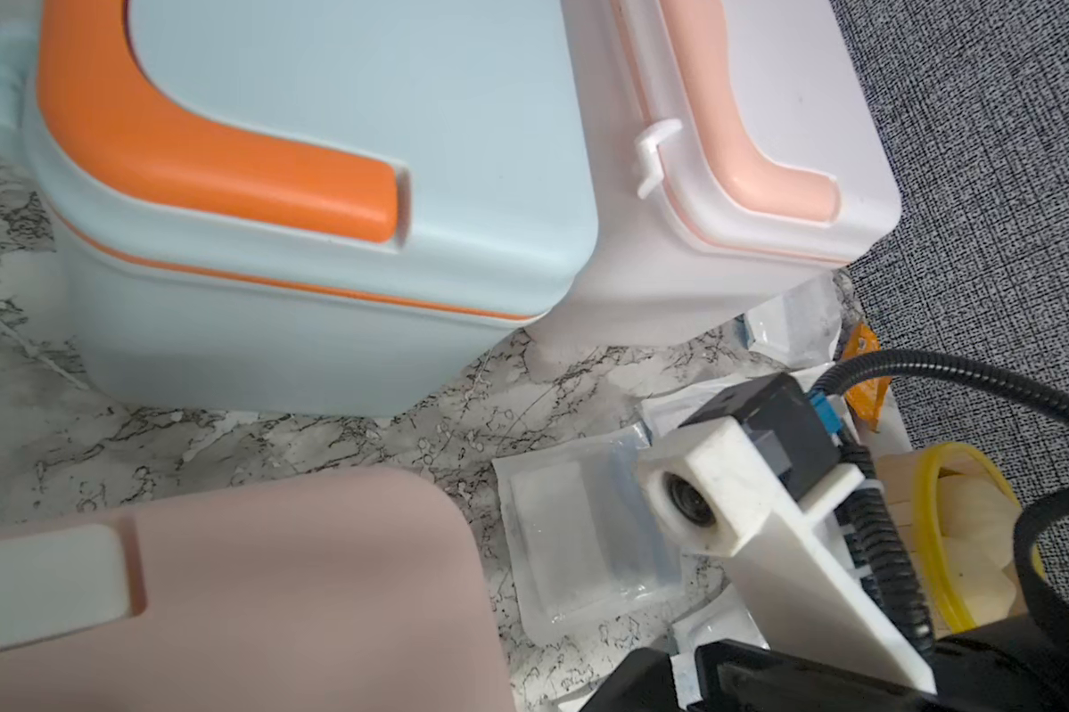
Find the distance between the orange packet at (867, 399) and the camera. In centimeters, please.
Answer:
51.7 centimeters
